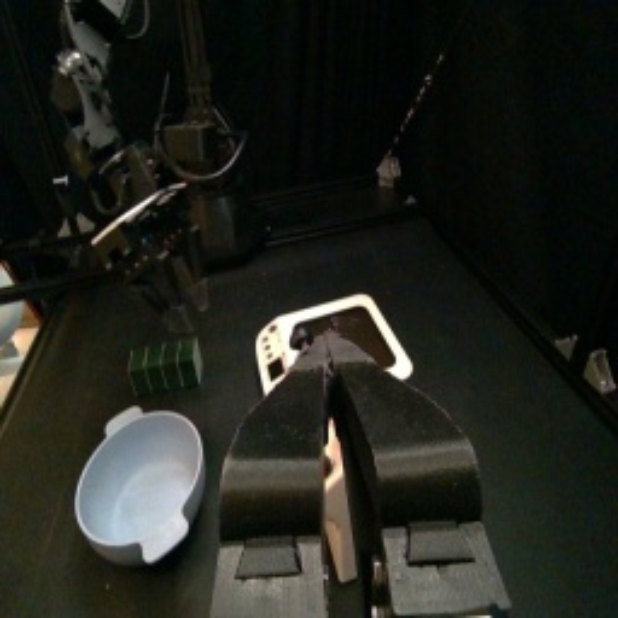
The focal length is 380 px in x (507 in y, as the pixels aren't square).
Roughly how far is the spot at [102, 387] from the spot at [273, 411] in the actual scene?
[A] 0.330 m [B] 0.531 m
[B]
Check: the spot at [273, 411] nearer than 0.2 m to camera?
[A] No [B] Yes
[B]
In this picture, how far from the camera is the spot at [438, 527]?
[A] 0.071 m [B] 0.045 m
[A]
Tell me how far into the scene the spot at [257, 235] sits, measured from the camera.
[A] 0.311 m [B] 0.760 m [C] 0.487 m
[B]
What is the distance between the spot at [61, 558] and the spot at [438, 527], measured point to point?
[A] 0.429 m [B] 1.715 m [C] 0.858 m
[A]
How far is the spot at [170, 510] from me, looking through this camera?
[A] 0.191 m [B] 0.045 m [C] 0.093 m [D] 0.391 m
[D]
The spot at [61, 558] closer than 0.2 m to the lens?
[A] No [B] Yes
[A]
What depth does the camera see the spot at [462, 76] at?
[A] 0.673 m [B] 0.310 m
[A]
